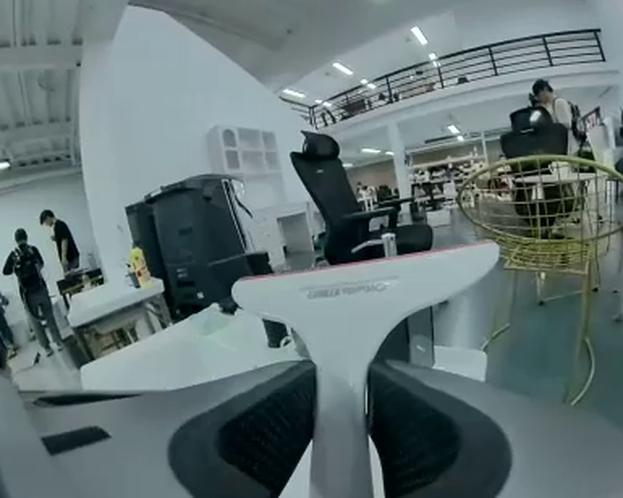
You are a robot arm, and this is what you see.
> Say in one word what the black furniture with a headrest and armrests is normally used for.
sitting
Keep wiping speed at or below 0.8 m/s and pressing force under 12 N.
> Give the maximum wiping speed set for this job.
0.8 m/s
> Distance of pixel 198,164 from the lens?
2.7 metres.
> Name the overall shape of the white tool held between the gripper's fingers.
T-shaped
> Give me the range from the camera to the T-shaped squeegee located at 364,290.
0.1 metres.
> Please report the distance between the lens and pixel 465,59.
3.6 metres.
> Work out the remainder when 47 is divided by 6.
The remainder when 47 is divided by 6 is 5.
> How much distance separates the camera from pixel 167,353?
0.5 metres.
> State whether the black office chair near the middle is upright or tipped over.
upright
